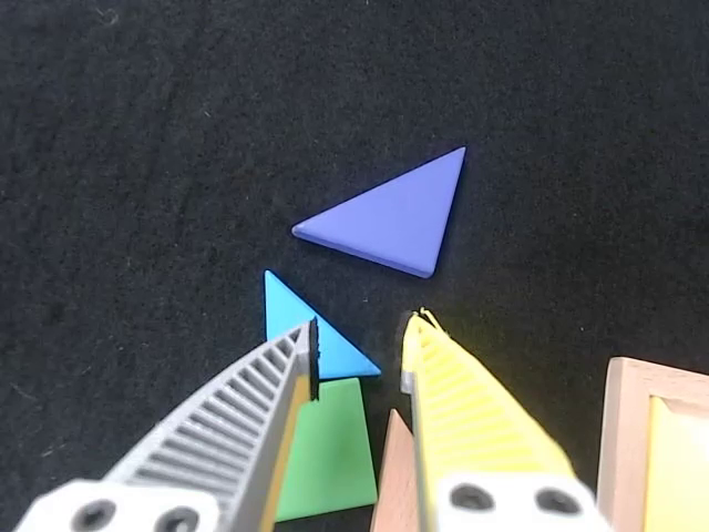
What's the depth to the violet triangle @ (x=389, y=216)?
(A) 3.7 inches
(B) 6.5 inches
(B) 6.5 inches

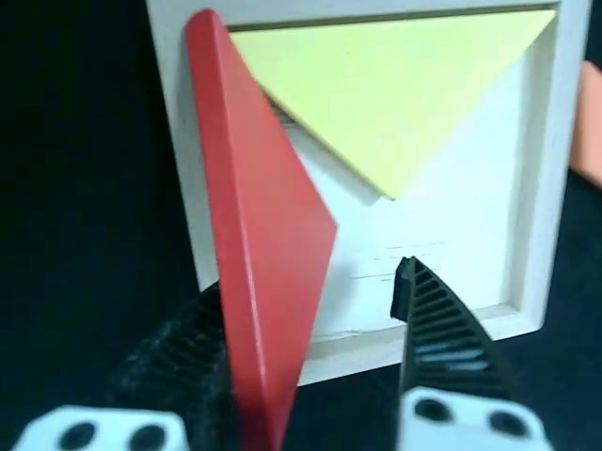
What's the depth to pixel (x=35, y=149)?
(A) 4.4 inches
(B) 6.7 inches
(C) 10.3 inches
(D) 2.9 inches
(A) 4.4 inches

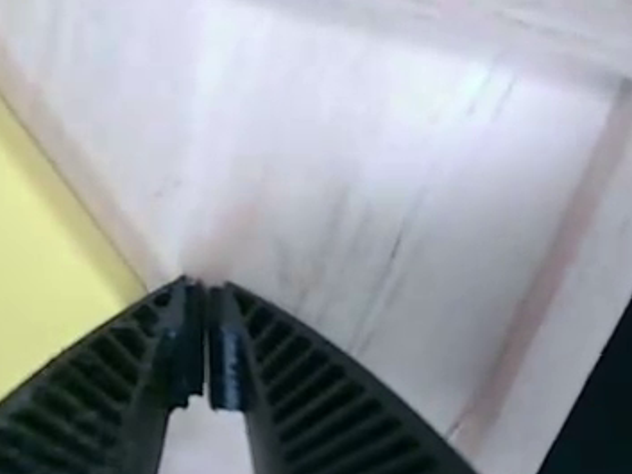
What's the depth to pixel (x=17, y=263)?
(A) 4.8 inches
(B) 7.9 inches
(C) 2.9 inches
(A) 4.8 inches

